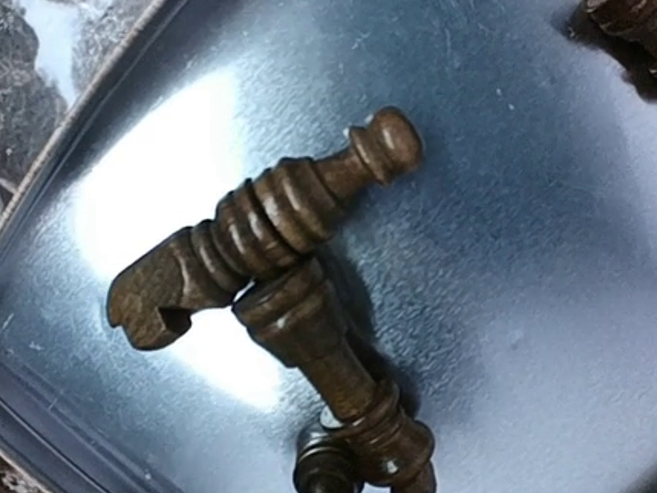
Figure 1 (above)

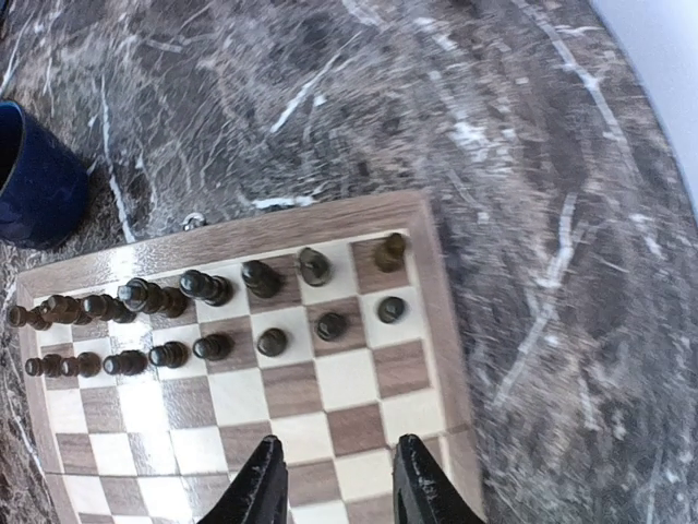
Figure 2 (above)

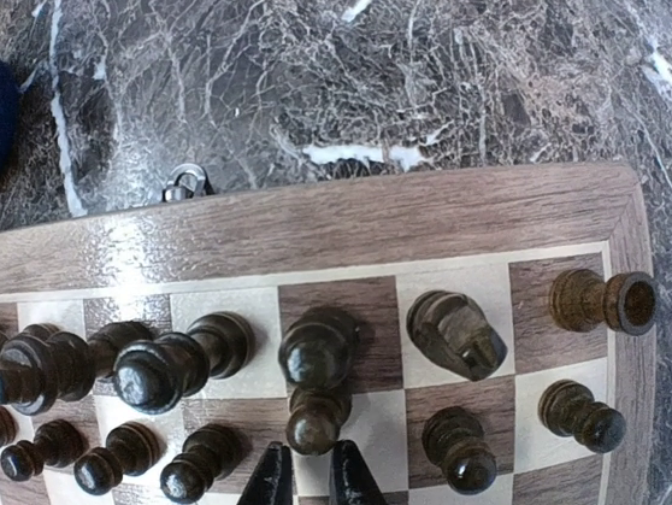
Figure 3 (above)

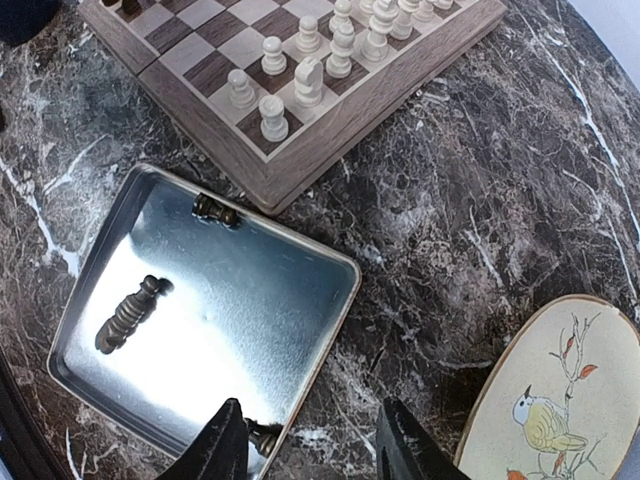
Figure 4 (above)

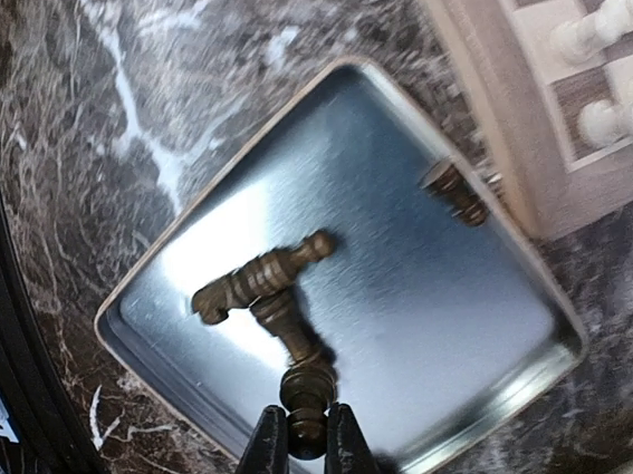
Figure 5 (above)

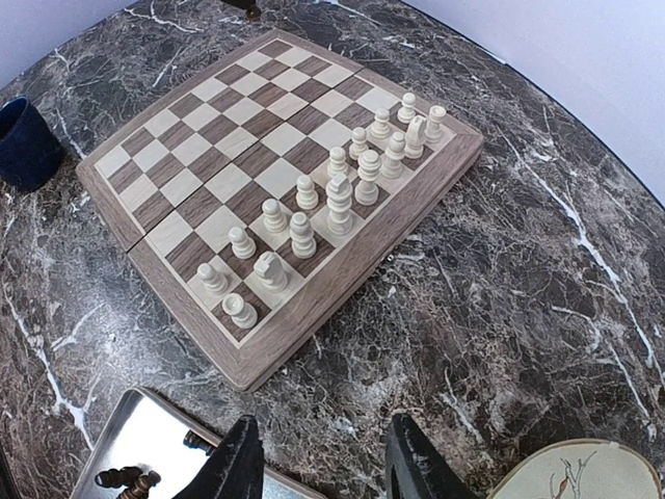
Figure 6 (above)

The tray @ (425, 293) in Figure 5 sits 15.6 cm from the camera.
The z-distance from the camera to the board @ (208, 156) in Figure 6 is 29.0 cm.
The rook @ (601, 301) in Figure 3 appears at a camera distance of 7.9 cm.
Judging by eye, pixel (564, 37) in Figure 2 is 28.0 cm from the camera.
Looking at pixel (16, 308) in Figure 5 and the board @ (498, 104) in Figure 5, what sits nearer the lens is the board @ (498, 104) in Figure 5.
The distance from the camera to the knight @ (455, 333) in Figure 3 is 6.9 cm.
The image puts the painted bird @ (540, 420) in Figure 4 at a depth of 19.0 cm.
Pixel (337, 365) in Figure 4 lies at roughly 20.5 cm from the camera.
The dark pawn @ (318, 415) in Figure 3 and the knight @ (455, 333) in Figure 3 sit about 3.2 cm from each other.
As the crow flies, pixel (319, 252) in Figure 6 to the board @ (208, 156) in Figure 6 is 13.4 cm.
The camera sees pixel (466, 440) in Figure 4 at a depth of 17.2 cm.
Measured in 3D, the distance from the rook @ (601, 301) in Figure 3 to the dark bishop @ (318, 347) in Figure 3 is 6.4 cm.
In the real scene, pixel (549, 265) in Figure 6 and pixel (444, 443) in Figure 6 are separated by 16.9 cm, point to point.
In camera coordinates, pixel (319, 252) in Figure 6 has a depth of 24.7 cm.
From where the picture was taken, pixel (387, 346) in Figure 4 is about 20.7 cm away.
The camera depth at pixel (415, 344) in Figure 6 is 24.1 cm.
